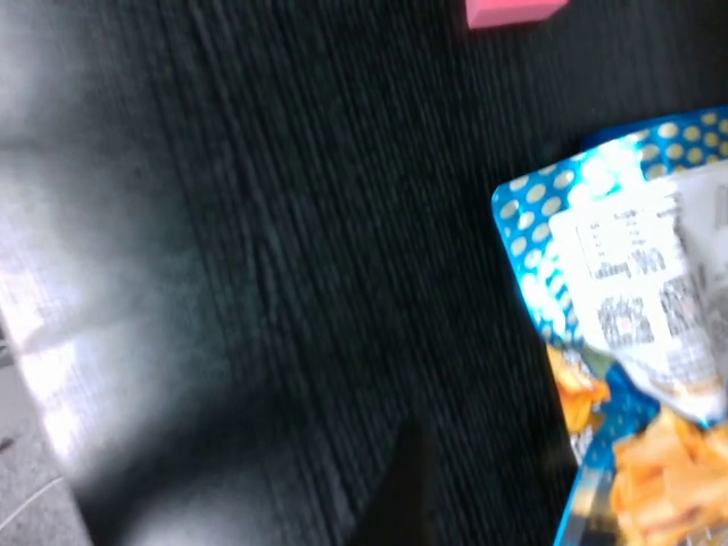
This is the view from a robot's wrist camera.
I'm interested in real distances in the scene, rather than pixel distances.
The straight-line distance between the point at (518, 315) and the point at (258, 94) is 151 mm.
The camera sees the point at (267, 349) at a depth of 315 mm.
The point at (258, 94) is at a depth of 293 mm.
The point at (205, 195) and the point at (488, 403) are 161 mm apart.
The camera sees the point at (224, 425) at a depth of 321 mm.
The point at (518, 315) sits 316 mm from the camera.
The camera is separated from the point at (391, 272) by 310 mm.
Measured from the camera, the point at (205, 195) is 301 mm away.
